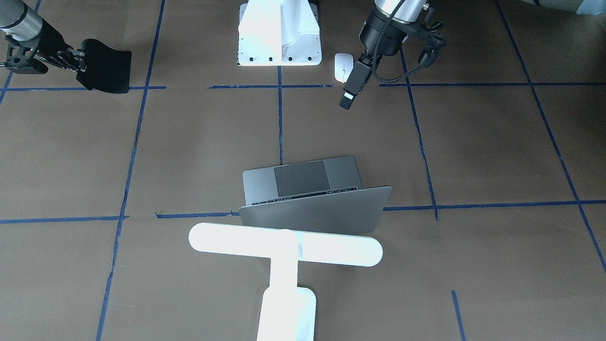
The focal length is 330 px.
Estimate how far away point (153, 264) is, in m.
0.772
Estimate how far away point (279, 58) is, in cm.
100.4
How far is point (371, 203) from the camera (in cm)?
68.0
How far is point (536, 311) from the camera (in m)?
0.759
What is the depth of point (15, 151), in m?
0.868
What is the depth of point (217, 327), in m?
0.724
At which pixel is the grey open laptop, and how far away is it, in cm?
(331, 198), 64.1 cm
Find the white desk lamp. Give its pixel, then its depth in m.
(288, 313), 0.417 m
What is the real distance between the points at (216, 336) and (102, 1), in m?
1.140
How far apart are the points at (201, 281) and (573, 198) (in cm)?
99.0
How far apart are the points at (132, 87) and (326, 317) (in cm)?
83.9
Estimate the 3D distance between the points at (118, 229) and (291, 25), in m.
0.742
